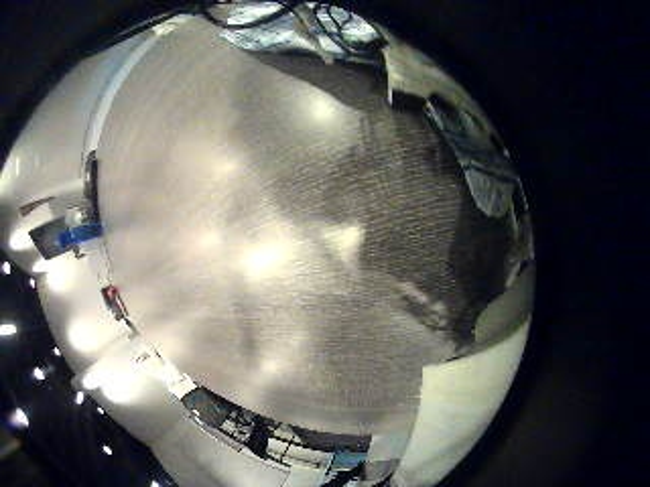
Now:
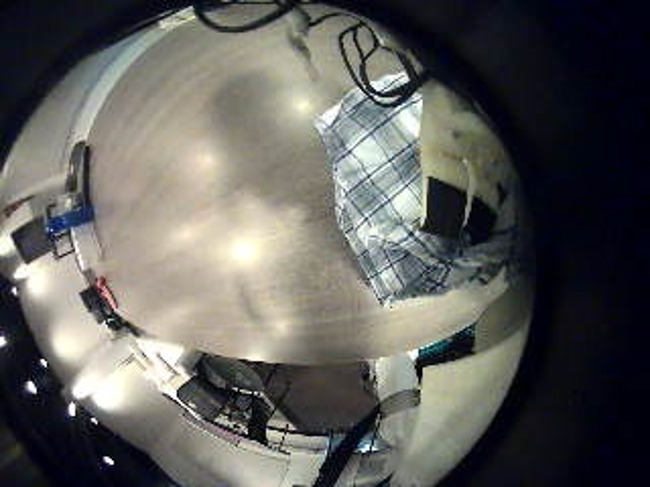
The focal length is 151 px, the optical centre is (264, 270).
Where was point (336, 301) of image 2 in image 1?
[324, 394]
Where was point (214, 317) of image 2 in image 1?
[199, 361]
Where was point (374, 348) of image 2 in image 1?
[368, 428]
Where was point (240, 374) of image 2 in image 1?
hidden
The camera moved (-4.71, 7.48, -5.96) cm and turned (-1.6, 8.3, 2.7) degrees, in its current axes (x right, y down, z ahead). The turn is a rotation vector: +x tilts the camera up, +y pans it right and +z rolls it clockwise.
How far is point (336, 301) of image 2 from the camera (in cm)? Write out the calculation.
In image 1: (324, 394)
Lens distortion: too large to triangulate
Depth ≈ 18.6 cm
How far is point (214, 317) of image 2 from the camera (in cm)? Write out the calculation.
In image 1: (199, 361)
Lens distortion: too large to triangulate
Depth ≈ 28.7 cm
